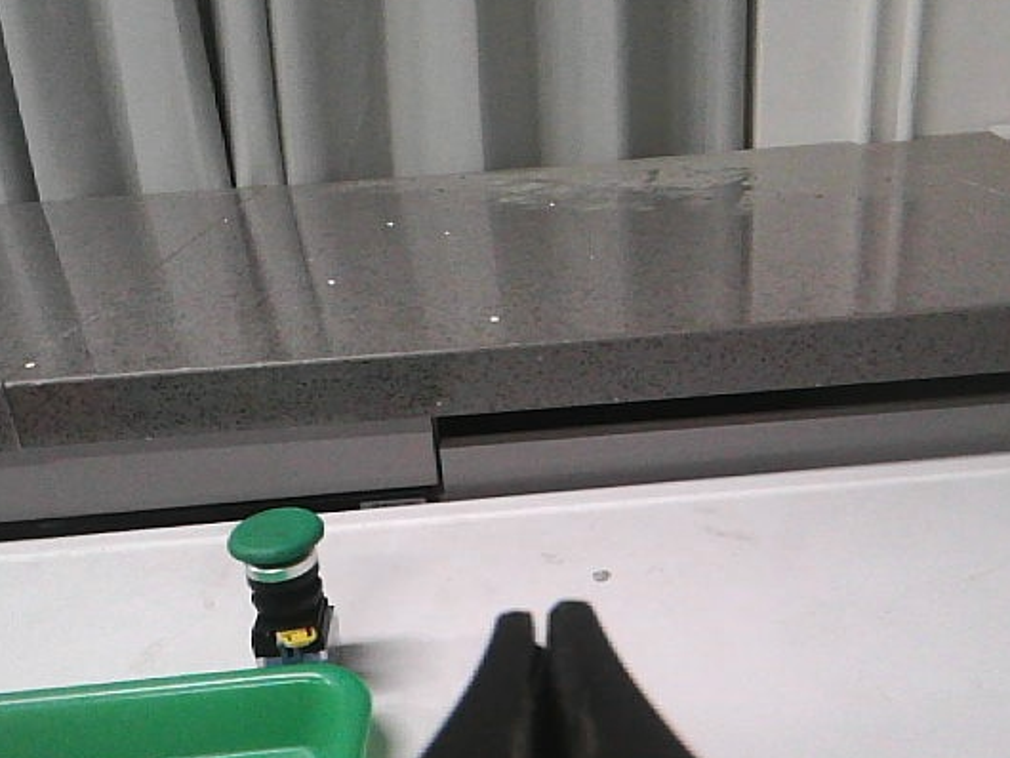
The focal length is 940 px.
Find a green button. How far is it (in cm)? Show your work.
Location: (277, 538)
Edges: (229, 537), (321, 537)
Size in pixels = 321 - 229 = 92 px
Actual size ~ 3.7 cm
Distance from the camera = focal length * actual size / size in pixels = 940 * 3.7 / 92 = 37.8 cm
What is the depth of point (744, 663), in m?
0.413
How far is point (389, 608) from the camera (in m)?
0.468
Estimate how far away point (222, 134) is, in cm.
110.4
